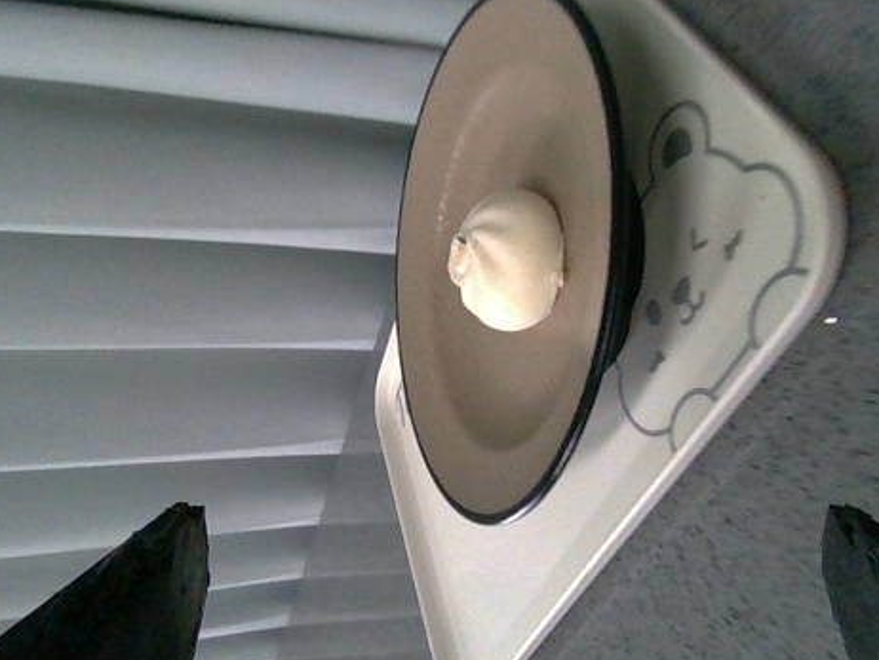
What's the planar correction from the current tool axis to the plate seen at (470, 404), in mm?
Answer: Right: 9 mm, down: 137 mm
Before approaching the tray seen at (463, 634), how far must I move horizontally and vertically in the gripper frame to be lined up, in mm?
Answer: Right: 8 mm, down: 301 mm
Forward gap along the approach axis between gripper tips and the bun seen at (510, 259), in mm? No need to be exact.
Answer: 207 mm
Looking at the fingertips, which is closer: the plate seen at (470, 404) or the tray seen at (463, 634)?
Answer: The plate
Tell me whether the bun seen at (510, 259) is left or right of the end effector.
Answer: Right
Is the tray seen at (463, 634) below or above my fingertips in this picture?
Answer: Below
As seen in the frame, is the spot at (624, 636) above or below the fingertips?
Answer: Below
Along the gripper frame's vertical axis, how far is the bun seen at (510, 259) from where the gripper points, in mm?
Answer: Down: 49 mm
